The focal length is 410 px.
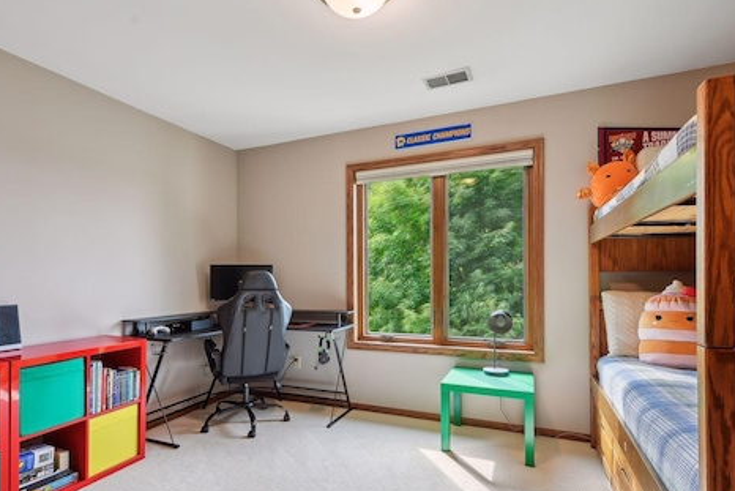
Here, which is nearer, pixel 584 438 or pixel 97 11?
pixel 97 11

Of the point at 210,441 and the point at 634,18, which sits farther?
the point at 210,441

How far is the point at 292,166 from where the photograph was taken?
13.1 ft

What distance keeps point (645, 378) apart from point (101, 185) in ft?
11.3

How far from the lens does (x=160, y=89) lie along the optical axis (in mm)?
2826

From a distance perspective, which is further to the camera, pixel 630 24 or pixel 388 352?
pixel 388 352

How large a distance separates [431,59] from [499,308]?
1873 millimetres

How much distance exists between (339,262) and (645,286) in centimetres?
227

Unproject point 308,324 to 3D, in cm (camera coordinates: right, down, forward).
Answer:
(-53, 70, 352)

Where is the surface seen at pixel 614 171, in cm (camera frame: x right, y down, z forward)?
(138, -41, 251)

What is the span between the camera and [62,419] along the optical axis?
204cm

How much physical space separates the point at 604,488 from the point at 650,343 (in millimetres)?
829

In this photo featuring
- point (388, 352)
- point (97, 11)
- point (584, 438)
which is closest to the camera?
point (97, 11)

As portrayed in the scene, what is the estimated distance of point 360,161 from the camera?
3.74 meters

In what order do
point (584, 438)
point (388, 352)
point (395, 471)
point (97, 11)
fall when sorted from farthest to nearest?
point (388, 352)
point (584, 438)
point (395, 471)
point (97, 11)

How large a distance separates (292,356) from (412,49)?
2.75 m

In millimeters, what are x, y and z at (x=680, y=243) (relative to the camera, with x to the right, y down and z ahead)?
(1960, 7, 2795)

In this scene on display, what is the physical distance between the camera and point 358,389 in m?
3.58

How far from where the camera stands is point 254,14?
210cm

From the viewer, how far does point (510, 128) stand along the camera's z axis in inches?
129

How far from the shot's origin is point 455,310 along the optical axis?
3.46 metres

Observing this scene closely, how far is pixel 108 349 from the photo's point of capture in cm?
235

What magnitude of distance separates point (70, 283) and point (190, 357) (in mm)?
1263
